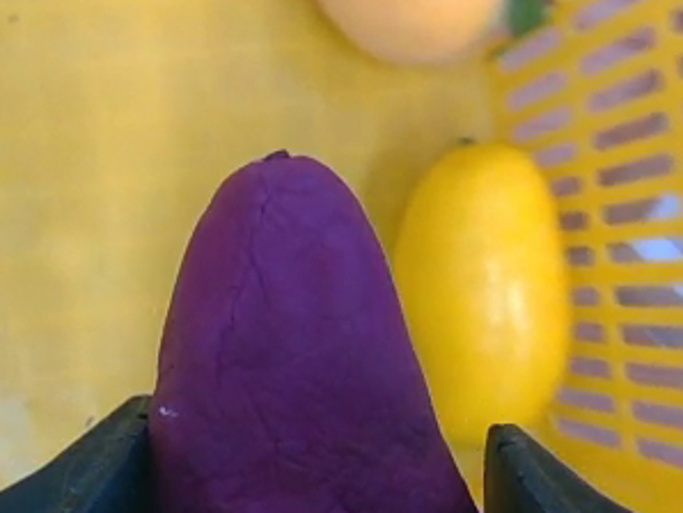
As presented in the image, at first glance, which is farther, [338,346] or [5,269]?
[5,269]

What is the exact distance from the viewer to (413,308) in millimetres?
348

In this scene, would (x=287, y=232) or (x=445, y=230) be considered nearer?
(x=287, y=232)

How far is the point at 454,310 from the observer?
0.338 m

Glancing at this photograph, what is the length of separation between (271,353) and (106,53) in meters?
0.264

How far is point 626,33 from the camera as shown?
31.7cm

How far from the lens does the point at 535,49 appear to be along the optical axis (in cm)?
36.5

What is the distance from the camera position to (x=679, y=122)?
29.9cm

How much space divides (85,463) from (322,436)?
30 millimetres

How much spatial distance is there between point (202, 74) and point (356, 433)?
0.271 m

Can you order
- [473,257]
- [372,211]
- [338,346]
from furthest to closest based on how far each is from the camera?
1. [372,211]
2. [473,257]
3. [338,346]

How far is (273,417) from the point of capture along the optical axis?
11.7cm

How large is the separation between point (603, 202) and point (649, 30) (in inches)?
2.56

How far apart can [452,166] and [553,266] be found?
55 millimetres

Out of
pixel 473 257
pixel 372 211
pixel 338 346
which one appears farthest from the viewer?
pixel 372 211

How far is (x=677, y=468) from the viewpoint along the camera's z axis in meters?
0.321

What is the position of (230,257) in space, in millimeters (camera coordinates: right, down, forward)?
(-16, 0, 126)

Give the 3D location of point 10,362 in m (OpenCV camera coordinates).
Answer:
(-0.126, 0.041, 0.336)

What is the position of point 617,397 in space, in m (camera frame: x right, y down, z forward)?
(0.108, 0.055, 0.347)

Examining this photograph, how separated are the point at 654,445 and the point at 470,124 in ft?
0.512

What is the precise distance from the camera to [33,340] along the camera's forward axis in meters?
0.339

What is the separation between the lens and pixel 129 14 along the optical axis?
35.6 cm

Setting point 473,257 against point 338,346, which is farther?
point 473,257
